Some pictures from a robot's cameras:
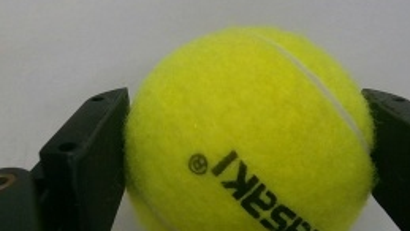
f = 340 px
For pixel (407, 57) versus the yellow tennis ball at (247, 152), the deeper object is pixel (407, 57).
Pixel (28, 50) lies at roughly 5.8 inches from the camera.
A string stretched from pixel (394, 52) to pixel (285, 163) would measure 3.7 inches.
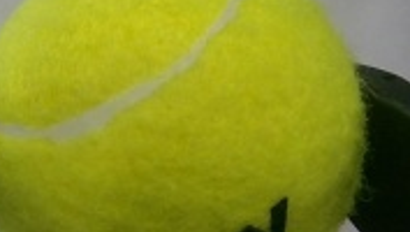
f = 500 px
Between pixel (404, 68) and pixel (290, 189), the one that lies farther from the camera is pixel (404, 68).
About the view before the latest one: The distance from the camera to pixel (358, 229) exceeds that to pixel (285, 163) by 1.5 inches.
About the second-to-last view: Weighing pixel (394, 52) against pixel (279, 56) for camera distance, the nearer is pixel (279, 56).
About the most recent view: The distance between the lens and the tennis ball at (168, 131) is 2.3 inches.
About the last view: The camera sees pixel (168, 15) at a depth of 2.5 inches.
